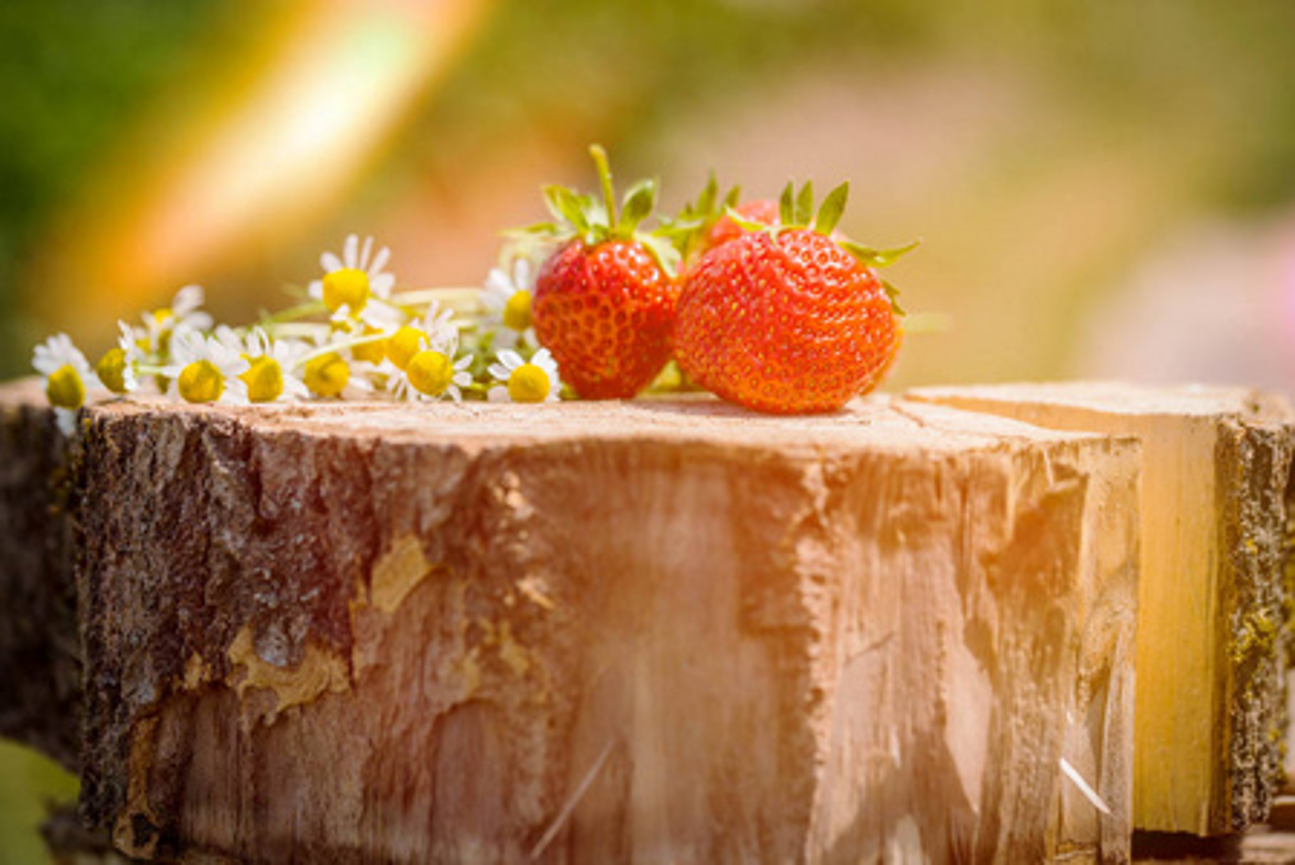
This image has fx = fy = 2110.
(1) How far are the chamomile flower at column 62, row 379 and the surface at column 762, row 260 from each other? Answer in mm. No need to be exact. Reply in plain English.
Solution: 154mm or so.
(2) How much distance separates the camera from the strawberry at column 607, row 289? Answer in mm. No need to be exact. Reply in plain English.
Solution: About 417mm from the camera.
(3) Estimate how far from the lens the chamomile flower at column 62, row 379 is. Answer in mm. No need to be exact. Reply in plain English.
Solution: 444mm.
